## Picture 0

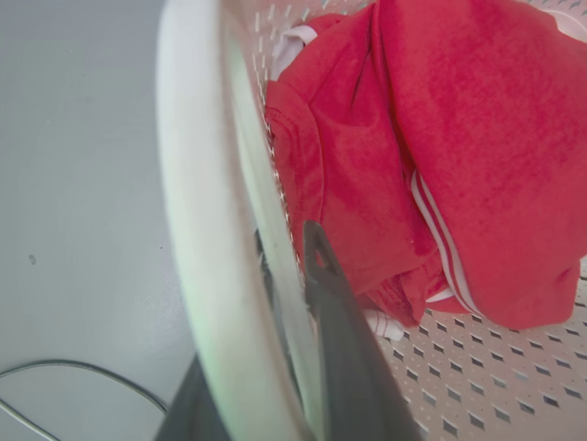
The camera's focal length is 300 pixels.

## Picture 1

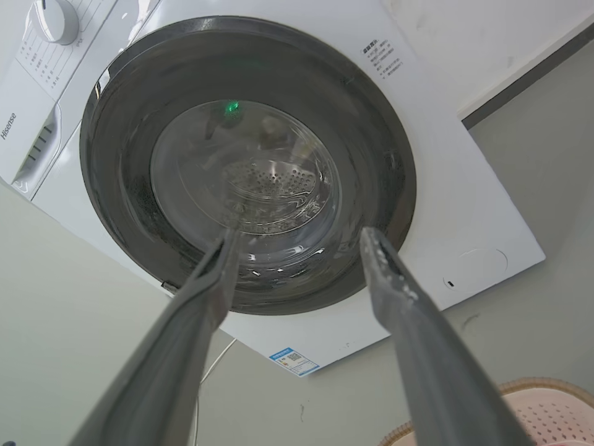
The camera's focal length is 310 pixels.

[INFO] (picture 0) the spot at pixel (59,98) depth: 0.40 m.
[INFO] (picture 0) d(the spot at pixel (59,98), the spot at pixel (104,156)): 0.11 m.
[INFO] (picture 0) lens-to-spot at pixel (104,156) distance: 0.40 m.
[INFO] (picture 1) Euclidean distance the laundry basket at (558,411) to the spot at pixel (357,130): 0.42 m.
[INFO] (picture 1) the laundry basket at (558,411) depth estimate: 0.35 m.
